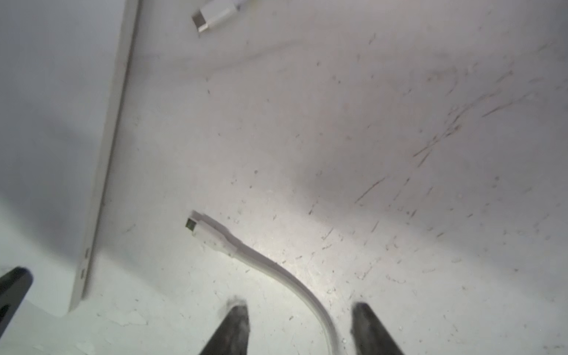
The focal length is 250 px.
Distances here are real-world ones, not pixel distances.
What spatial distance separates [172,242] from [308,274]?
0.089 m

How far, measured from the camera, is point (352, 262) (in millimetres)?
141

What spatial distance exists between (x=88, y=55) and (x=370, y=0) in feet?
0.508

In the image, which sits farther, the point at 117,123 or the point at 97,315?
the point at 97,315

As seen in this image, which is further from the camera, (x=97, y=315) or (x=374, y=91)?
(x=97, y=315)

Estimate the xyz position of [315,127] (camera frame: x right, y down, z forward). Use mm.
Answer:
(17, -25, 134)

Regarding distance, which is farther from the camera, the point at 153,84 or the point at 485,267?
the point at 153,84

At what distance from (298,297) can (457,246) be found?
94mm

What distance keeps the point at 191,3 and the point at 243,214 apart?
0.111m

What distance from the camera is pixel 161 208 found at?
160mm

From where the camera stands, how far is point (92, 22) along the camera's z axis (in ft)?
0.468

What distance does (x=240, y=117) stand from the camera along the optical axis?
141 millimetres

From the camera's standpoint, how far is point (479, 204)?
12.1cm

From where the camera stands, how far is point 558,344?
121mm

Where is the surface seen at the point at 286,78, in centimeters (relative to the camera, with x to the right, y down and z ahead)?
(0.2, -4.9, 13.3)

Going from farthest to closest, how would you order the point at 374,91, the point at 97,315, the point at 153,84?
the point at 97,315 → the point at 153,84 → the point at 374,91

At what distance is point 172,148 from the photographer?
0.495 ft

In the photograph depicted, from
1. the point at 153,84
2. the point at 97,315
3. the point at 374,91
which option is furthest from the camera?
the point at 97,315

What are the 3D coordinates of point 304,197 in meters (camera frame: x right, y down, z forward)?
(0.012, 0.010, 0.141)

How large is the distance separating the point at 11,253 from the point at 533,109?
329 millimetres

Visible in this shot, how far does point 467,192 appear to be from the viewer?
0.122 meters

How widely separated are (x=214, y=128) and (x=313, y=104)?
0.058m

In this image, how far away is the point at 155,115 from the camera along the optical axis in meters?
0.150
